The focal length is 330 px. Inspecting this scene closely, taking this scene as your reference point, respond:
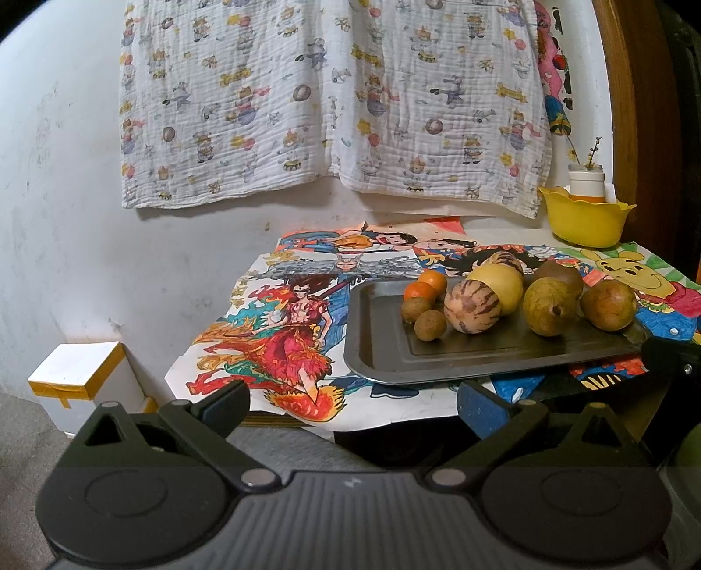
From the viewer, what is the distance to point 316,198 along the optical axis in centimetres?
64.0

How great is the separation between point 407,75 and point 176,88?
1.587ft

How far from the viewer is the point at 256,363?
0.265m

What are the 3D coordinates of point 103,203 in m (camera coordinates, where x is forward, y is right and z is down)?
(0.617, -0.641, -0.257)

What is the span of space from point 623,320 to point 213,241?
2.436ft

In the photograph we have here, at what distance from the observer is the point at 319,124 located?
55.8 centimetres

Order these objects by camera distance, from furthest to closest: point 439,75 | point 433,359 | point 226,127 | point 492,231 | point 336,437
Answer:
1. point 492,231
2. point 226,127
3. point 439,75
4. point 433,359
5. point 336,437

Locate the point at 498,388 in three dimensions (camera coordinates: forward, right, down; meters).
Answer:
(0.211, 0.104, 0.061)

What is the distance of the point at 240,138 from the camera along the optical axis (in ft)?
1.868

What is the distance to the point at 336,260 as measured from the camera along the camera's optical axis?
19.75 inches

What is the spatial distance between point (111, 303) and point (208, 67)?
67.6 cm

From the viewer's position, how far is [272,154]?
574mm

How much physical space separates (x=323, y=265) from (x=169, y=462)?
42.6cm

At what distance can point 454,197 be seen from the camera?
23.98 inches

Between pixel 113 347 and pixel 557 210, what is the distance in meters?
1.177

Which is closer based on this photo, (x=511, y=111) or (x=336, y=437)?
(x=336, y=437)

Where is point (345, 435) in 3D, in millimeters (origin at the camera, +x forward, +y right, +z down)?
(204, -6, 88)

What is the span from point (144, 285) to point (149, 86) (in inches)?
19.71

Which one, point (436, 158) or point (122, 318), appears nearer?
point (436, 158)

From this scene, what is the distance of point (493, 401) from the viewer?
0.348 ft

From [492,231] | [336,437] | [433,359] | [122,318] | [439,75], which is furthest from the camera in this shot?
[122,318]

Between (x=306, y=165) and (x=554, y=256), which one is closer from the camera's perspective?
(x=554, y=256)

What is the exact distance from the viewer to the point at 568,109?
1.728ft
